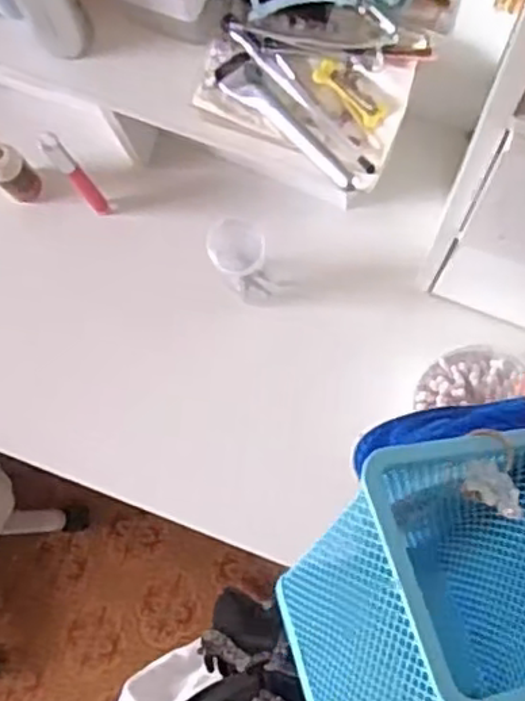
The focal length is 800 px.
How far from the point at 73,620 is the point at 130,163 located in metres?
0.96

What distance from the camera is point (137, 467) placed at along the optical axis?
0.72 metres

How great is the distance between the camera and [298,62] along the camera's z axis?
1.905ft

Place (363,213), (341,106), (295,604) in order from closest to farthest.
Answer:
(295,604), (341,106), (363,213)

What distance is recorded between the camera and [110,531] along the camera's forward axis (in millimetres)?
1397

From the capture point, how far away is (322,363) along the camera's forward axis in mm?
710

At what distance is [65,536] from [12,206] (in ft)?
2.70

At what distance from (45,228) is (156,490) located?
25.2cm

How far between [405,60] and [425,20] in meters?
0.03

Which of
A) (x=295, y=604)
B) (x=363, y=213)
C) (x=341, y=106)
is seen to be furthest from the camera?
(x=363, y=213)

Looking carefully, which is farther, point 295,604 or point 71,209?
point 71,209

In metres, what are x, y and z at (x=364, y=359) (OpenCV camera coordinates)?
(0.089, 0.009, 0.702)

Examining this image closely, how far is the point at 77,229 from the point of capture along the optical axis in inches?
28.95

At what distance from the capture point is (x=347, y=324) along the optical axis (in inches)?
27.69

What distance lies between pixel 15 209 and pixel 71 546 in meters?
0.83

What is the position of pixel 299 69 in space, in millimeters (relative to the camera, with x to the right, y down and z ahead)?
(26, -190, 580)

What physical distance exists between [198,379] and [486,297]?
0.27 metres

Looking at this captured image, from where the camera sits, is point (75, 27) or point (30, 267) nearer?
point (75, 27)

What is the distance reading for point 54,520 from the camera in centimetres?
133.0

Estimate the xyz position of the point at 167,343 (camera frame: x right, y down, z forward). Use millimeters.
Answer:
(-88, -5, 748)

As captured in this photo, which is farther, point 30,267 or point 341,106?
point 30,267

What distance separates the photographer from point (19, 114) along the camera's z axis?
2.400 ft

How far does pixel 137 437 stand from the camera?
736 mm
